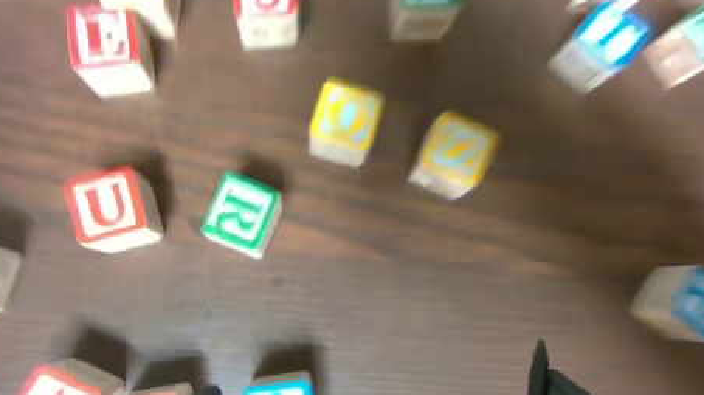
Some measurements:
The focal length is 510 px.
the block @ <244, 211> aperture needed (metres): 0.03
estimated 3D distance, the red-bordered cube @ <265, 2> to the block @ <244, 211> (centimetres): 11
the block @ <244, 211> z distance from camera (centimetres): 23
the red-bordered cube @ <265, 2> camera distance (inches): 10
